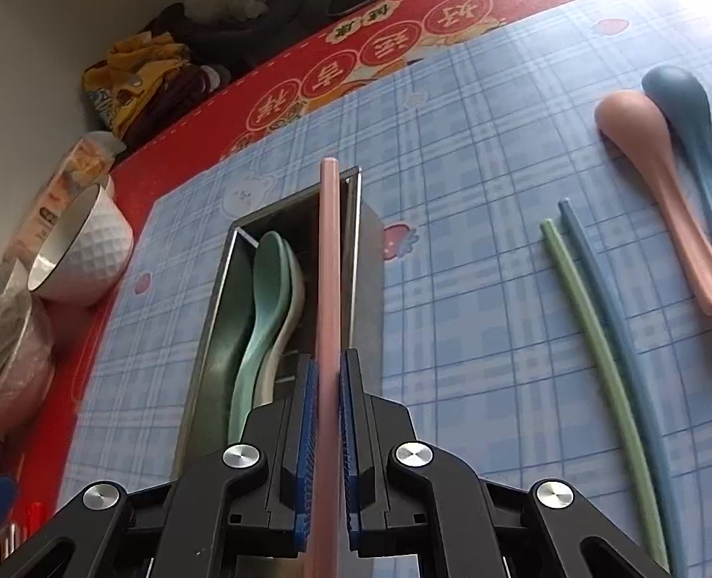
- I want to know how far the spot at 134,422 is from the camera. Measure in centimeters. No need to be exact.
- ~29 centimeters
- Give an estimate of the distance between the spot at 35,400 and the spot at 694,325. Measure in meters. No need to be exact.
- ~0.55 meters
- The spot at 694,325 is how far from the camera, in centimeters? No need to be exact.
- ~14 centimeters
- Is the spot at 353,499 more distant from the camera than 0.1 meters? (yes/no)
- No
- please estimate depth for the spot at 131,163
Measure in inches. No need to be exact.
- ~26 inches
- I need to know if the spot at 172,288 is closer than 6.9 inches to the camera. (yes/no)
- No
